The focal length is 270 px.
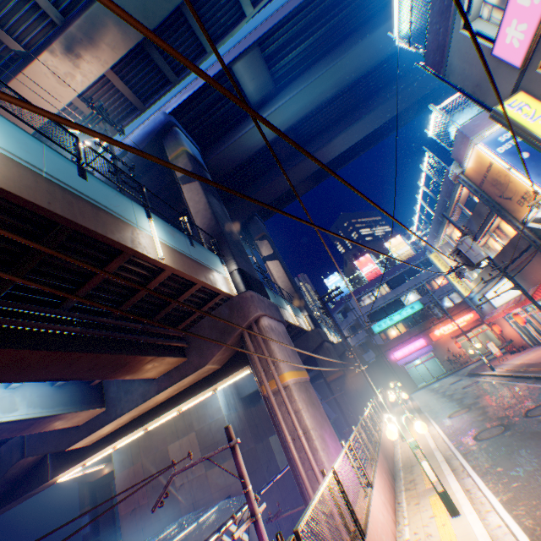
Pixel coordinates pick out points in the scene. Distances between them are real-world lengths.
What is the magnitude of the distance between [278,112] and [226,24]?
7.05m

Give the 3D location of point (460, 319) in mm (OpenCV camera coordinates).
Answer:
(25826, 6615, 36812)

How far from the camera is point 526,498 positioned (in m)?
6.17

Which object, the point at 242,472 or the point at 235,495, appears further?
the point at 235,495

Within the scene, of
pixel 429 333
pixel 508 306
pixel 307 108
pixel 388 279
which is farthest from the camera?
pixel 388 279

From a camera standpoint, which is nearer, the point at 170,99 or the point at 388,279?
the point at 170,99

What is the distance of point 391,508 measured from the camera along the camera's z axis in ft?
25.5

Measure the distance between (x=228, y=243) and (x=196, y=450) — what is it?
58.8 feet

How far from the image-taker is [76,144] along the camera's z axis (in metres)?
8.61

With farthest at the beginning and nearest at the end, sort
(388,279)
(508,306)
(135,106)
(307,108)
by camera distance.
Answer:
(388,279) > (307,108) > (508,306) > (135,106)

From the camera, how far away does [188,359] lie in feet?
42.8

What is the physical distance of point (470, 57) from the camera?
9297 mm

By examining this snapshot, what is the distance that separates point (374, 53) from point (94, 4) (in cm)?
2001

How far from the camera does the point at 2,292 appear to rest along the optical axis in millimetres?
7109

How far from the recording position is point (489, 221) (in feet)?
59.0

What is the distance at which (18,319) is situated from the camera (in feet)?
23.7

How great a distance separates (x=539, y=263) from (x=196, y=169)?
2259 centimetres

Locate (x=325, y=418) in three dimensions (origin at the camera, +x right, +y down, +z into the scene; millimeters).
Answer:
(2605, 6940, 12727)

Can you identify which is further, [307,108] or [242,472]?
[307,108]

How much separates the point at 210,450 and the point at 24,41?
28.6 metres

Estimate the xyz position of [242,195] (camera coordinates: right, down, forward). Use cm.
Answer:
(-26, -68, 245)

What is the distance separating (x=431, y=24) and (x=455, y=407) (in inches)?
789

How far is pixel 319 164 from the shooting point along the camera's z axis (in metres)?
2.41
